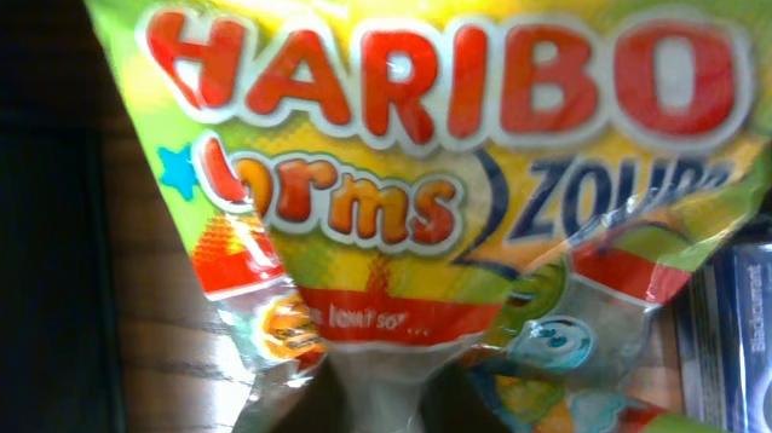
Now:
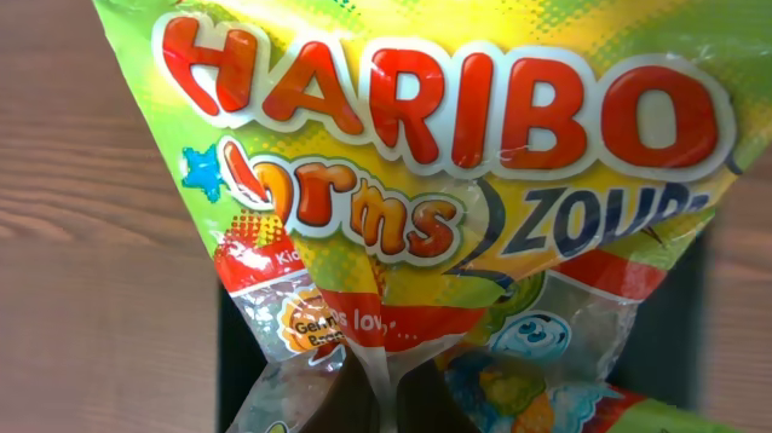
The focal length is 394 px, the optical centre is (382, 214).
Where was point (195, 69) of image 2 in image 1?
moved
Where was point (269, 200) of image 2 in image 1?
moved
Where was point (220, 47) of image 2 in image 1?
moved
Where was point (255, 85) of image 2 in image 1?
moved
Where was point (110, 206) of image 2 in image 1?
out of view
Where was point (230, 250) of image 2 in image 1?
moved
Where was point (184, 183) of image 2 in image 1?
moved
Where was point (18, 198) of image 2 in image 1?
out of view
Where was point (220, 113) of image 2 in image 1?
moved
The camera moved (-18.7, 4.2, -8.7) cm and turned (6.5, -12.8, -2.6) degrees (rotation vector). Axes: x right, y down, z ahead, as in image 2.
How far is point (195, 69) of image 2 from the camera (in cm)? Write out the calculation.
Same point in image 1: it moved, so can't triangulate
Depth by eye ≈ 6.9 cm
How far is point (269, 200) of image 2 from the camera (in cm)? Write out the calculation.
Same point in image 1: it moved, so can't triangulate
Depth by eye ≈ 7.7 cm
